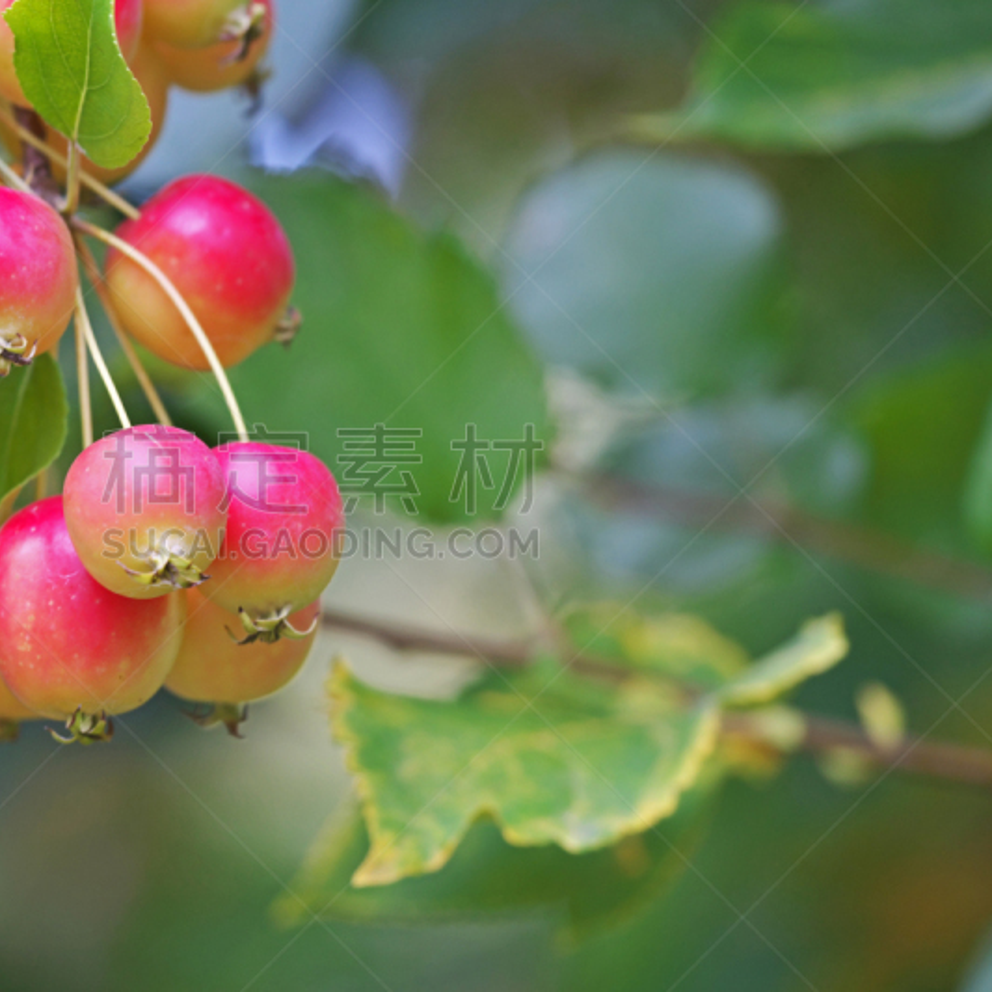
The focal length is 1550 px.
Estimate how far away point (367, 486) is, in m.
0.264
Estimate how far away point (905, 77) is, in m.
0.289
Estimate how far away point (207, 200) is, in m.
0.175
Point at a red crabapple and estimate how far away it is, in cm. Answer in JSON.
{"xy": [69, 626], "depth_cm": 15.9}
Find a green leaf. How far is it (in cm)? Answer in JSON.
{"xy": [557, 737], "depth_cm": 23.7}
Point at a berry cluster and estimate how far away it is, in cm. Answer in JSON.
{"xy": [136, 587], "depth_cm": 15.5}
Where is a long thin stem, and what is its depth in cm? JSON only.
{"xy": [183, 315], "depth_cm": 17.1}
